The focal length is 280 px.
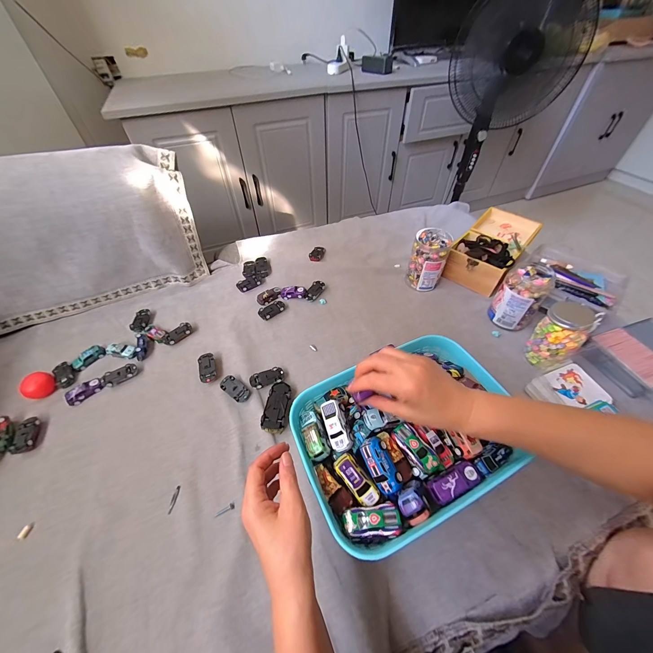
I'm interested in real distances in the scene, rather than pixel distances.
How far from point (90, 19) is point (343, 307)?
1534 mm

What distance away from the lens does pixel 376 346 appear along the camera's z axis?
595 mm

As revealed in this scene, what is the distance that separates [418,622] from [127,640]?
36.1 centimetres

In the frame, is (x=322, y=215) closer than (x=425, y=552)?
No

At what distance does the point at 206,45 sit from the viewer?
50.90 inches

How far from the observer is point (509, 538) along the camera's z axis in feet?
1.294

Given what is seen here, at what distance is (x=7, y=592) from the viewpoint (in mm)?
379

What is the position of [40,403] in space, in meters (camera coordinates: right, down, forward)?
(-0.582, 0.156, 0.569)

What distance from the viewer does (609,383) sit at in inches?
21.39

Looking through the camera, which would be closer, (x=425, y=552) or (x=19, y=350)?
(x=425, y=552)

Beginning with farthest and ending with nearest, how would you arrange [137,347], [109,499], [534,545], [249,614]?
[137,347], [109,499], [534,545], [249,614]

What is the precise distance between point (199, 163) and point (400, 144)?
0.920m

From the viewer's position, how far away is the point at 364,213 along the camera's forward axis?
1486 millimetres

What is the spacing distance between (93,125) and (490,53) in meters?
1.680

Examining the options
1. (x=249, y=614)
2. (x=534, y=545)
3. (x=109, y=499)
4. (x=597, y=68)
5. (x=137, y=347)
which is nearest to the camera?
(x=249, y=614)

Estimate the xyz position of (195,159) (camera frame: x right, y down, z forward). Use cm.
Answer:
(-50.8, -64.7, 108.3)

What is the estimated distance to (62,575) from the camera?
0.382 metres

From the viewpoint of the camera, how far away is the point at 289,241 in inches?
33.72

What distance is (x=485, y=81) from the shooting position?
1045 millimetres

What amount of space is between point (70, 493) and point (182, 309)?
1.319 feet

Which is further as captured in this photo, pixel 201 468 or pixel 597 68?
pixel 597 68

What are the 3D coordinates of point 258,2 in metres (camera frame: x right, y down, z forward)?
(-0.300, -1.438, 1.240)

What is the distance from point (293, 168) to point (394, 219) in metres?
0.583
